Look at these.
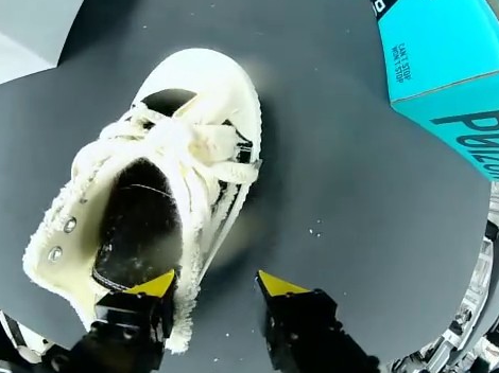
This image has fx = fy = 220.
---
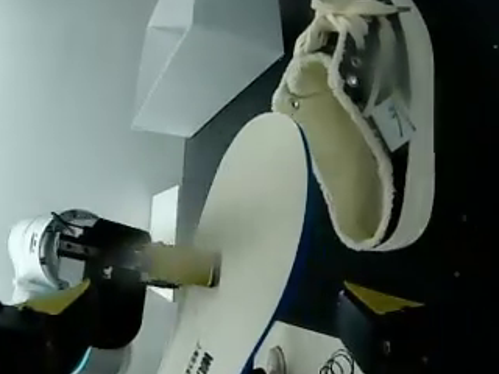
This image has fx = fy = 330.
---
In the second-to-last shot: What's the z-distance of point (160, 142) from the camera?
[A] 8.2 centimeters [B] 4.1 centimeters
[A] 8.2 centimeters

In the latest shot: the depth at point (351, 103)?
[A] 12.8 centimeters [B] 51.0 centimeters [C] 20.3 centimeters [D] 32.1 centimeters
[C] 20.3 centimeters

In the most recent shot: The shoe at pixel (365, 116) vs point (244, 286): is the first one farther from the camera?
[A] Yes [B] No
[A] Yes

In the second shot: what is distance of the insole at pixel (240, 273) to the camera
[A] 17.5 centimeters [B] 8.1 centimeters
[A] 17.5 centimeters

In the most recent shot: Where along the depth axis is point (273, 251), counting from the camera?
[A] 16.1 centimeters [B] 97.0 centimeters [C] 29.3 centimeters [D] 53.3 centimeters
[A] 16.1 centimeters

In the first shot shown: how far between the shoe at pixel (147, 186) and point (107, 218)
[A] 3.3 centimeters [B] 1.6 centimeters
[A] 3.3 centimeters

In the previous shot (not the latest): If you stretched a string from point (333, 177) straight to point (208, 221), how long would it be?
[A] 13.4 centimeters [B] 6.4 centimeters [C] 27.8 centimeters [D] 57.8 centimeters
[A] 13.4 centimeters

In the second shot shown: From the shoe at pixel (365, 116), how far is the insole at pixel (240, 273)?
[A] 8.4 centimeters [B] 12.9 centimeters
[B] 12.9 centimeters

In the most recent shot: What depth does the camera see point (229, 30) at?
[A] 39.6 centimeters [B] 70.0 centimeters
[A] 39.6 centimeters

